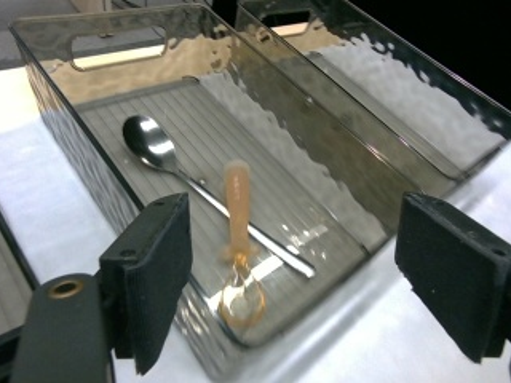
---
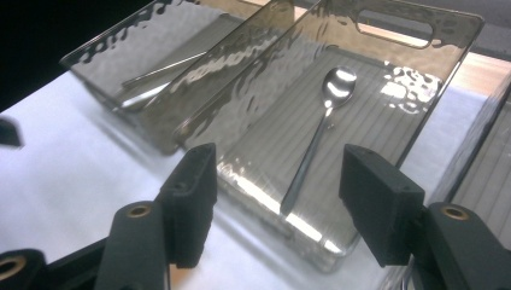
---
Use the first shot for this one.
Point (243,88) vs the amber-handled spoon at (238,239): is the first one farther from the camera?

yep

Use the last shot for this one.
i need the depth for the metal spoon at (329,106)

11.8 inches

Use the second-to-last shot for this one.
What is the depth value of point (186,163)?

11.3 inches

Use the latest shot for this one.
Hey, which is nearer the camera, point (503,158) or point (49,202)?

point (503,158)

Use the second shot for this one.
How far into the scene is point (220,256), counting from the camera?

8.9 inches

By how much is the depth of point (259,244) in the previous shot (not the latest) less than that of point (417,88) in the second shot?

1.7 inches

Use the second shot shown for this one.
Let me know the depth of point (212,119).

9.4 inches

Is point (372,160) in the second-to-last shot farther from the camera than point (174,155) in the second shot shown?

nope

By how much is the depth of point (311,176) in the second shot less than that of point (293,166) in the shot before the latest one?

1.9 inches

